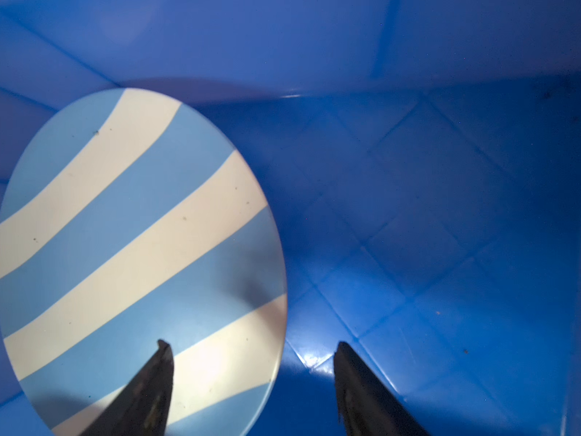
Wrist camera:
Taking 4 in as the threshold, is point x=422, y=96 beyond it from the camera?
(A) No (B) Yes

B

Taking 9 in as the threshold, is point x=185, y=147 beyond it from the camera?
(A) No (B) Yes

A

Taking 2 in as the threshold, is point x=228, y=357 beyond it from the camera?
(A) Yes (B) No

A

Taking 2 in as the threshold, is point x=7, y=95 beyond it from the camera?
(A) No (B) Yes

B

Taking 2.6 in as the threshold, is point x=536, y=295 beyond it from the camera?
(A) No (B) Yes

B

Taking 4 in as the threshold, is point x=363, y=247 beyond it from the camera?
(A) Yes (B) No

A

